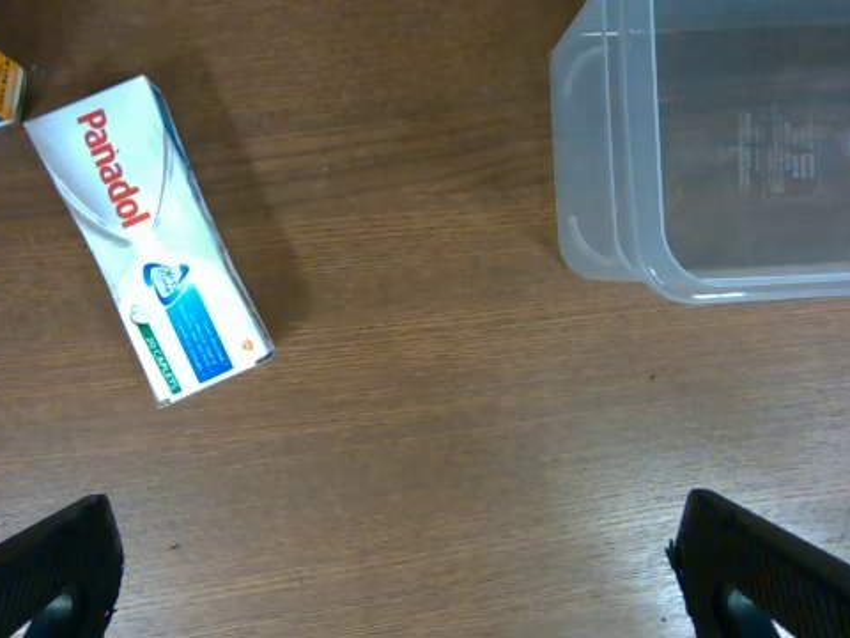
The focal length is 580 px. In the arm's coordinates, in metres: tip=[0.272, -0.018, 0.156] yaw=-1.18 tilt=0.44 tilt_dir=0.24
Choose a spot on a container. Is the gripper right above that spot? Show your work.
Container: at (762, 117)
Where the gripper would land: (376, 386)
Offset right in the picture ≈ 0.186 m
Offset up in the picture ≈ 0.130 m
Picture right, in the arm's axes = (cos(yaw), sin(yaw)) = (cos(-1.18), sin(-1.18)) = (0.381, -0.925)
Picture up, in the arm's axes = (-sin(yaw), cos(yaw)) = (0.925, 0.381)
Move = offset right · picture right + offset up · picture up = 0.186 · (0.381, -0.925) + 0.130 · (0.925, 0.381) = (0.191, -0.123) m
New position = tip + move = (0.272, -0.018) + (0.191, -0.123) = (0.463, -0.141) m
Distance to move = √(0.191² + (-0.123)²) = 0.227 m
Lined up (within 0.02 m)? 0.227 ≥ 0.02, so no
